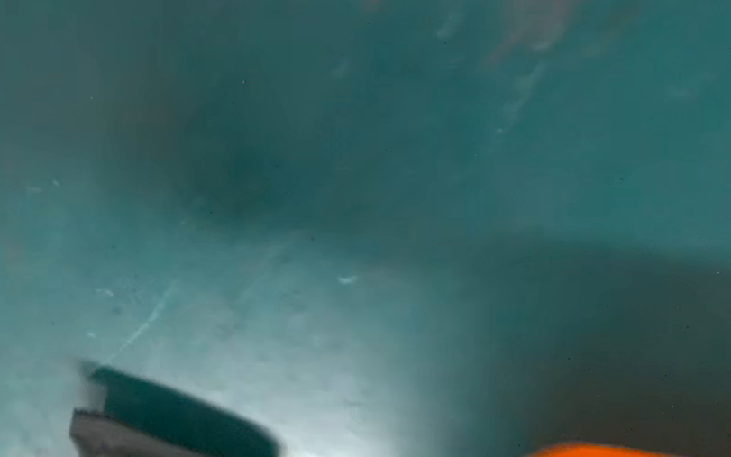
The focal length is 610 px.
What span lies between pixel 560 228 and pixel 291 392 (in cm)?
6.9

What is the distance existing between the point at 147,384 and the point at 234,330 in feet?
0.082

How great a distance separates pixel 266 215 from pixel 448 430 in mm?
66

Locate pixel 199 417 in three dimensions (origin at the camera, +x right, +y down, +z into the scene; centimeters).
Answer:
(-4.0, 4.4, 14.3)

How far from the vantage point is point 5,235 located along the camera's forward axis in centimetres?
12.5

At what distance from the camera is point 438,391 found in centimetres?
15.5

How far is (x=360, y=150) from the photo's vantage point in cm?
14.1

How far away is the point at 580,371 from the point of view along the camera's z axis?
16.2 cm

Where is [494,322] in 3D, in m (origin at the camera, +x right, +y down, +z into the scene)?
(0.027, 0.021, 0.155)

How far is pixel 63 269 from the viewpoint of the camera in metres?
0.129

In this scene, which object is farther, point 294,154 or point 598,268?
point 598,268

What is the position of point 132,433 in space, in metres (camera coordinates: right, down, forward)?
(-0.053, 0.045, 0.131)

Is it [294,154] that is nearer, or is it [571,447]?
[294,154]

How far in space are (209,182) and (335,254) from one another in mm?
33

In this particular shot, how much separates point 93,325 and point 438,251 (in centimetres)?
8.2

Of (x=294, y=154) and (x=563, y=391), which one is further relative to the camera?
(x=563, y=391)

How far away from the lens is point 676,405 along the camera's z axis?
0.168m

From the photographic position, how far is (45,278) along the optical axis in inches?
5.06

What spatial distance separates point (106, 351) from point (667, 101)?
133mm

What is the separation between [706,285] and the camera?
0.539 feet

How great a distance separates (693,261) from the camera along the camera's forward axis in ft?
0.534
